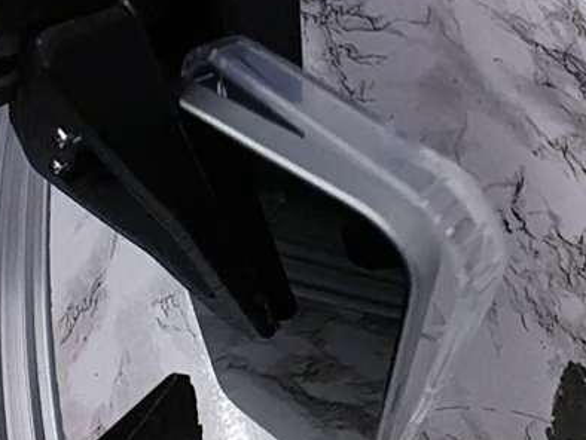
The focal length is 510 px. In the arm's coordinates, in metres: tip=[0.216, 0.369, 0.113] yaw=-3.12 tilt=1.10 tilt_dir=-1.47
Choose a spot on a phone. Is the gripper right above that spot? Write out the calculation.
Phone: pixel (388, 237)
Where the gripper would land: (417, 436)
Error right in the picture: about 0.008 m (as if seen from straight overhead; perspective puts the point's pixel left of the landing spot)
Error up in the picture: about 0.018 m
Picture right, in the arm's axes = (cos(yaw), sin(yaw)) = (cos(-3.12), sin(-3.12)) = (-1.000, -0.022)
Picture up, in the arm's axes = (-sin(yaw), cos(yaw)) = (0.022, -1.000)
Move = error right * picture right + error up * picture up = 0.008 * (-1.000, -0.022) + 0.018 * (0.022, -1.000) = (-0.008, -0.018) m
New position = tip + move = (0.216, 0.369) + (-0.008, -0.018) = (0.208, 0.351) m
Length of the move = sqrt((-0.008)^2 + (-0.018)^2) = 0.01970 m
Lined up (within 0.02 m)? 0.01970 < 0.02, so yes
